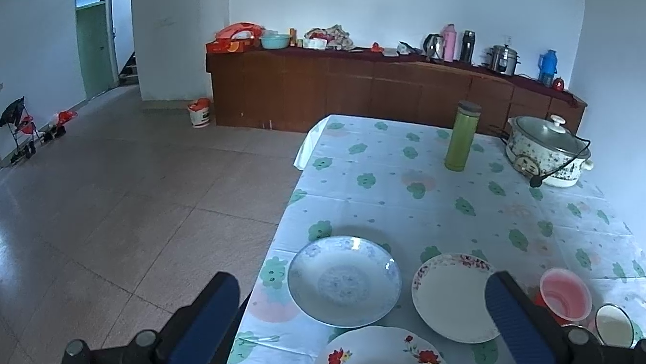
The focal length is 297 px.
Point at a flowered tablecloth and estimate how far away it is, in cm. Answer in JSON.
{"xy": [418, 198], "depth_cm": 67.6}
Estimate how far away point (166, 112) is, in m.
3.055
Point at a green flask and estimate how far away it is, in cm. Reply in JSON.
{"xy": [461, 142], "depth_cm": 74.6}
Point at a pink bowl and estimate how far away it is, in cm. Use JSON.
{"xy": [566, 293], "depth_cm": 43.8}
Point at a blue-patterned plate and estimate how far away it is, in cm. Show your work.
Pixel: (344, 282)
Edge pixels: (287, 282), (402, 282)
Apparent size = 402 - 287 = 115 px
Actual size: about 17.9 cm
Distance from the camera = focal length * actual size / apparent size = 297 * 17.9 / 115 = 46.2 cm
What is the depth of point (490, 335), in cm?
37.7
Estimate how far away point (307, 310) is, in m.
0.406
